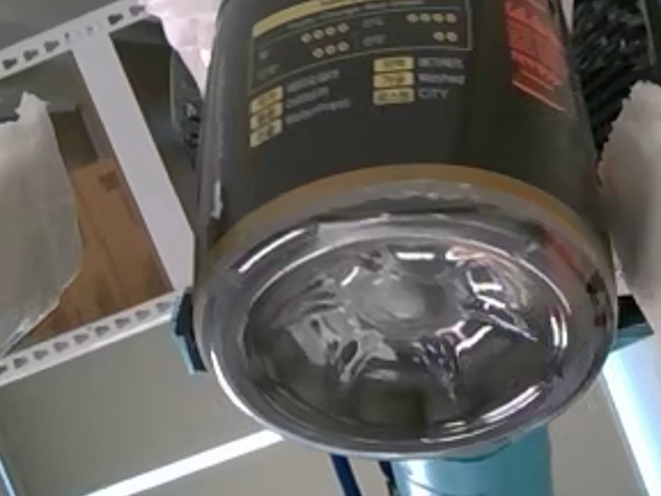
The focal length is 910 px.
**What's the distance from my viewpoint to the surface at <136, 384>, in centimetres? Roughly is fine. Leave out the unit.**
263

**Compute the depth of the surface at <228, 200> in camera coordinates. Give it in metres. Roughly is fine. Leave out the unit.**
0.12

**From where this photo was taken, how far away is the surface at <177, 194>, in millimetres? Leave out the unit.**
1176

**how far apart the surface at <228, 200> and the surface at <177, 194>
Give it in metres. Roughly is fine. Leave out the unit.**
1.07

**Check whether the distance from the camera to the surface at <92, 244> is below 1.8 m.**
Yes.

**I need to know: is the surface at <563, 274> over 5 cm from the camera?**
Yes.

